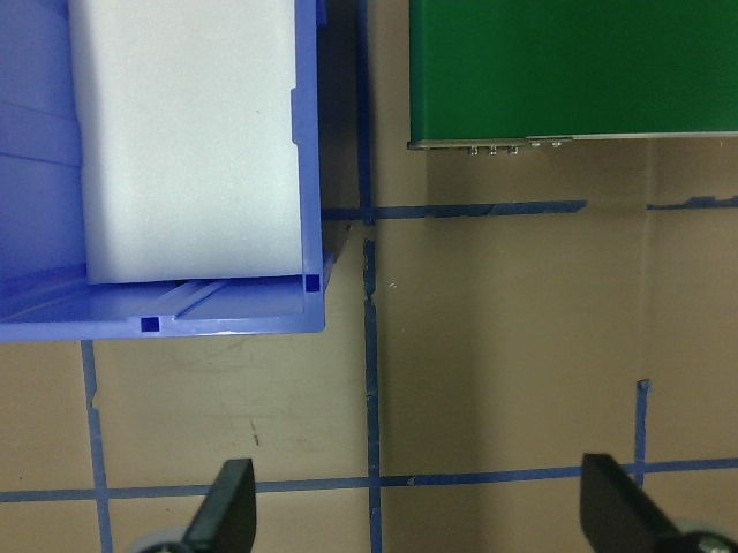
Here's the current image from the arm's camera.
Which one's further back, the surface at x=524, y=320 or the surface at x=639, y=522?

Between the surface at x=524, y=320 and the surface at x=639, y=522, the one lying at greater depth is the surface at x=524, y=320.

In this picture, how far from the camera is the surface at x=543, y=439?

The depth of the surface at x=543, y=439 is 47.5 cm.

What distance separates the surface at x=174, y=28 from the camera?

The distance between the lens and the surface at x=174, y=28 is 39.0 cm.

